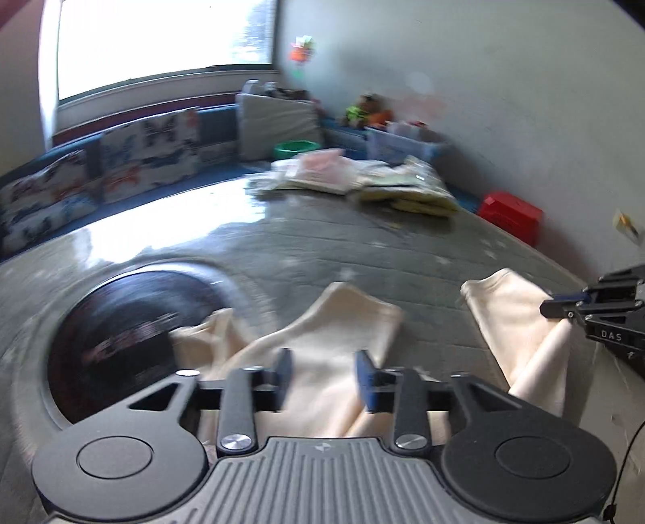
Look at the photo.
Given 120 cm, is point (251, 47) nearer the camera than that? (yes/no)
No

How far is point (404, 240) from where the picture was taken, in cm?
43.0 cm

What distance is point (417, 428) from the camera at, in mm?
66 mm

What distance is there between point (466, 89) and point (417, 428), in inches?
72.8 in

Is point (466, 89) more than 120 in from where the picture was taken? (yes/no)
No

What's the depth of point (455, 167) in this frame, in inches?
62.2 in

